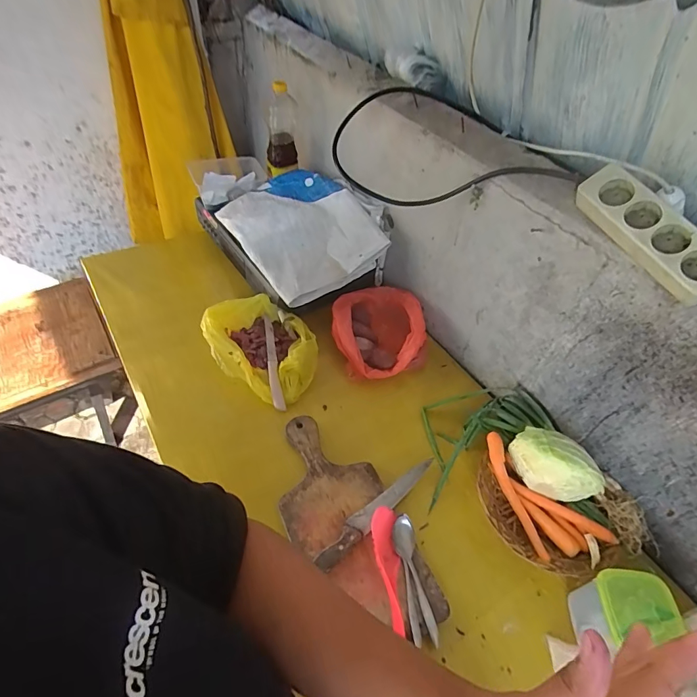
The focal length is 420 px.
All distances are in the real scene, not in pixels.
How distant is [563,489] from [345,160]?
706 mm

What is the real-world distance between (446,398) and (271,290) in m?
0.426

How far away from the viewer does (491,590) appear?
23.66 inches

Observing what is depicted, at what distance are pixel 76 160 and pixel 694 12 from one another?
140.3 centimetres

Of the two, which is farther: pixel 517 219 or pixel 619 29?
pixel 517 219

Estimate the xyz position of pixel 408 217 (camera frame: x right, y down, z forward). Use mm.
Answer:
(125, -271, 867)

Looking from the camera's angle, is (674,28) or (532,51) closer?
(674,28)

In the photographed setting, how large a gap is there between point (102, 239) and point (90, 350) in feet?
1.401

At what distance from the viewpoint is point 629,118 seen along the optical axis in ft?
1.807

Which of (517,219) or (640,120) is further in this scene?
(517,219)

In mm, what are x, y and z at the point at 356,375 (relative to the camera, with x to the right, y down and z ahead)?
(17, 54, 842)

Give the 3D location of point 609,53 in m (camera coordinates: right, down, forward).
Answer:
(0.318, -0.358, 0.508)

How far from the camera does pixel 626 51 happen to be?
49.5cm

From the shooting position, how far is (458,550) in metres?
0.648

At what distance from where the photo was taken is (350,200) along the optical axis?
969 mm

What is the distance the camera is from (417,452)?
78.8 centimetres

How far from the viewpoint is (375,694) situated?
0.253 meters

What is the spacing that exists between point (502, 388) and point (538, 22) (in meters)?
0.579

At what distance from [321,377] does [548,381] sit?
16.39 inches

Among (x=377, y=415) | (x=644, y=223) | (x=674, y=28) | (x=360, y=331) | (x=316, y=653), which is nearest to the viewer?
(x=316, y=653)

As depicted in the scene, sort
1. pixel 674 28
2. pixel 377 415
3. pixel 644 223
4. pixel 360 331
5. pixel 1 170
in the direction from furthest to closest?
pixel 1 170, pixel 360 331, pixel 377 415, pixel 644 223, pixel 674 28

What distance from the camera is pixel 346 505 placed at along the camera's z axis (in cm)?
66.9

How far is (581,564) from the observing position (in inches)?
25.12
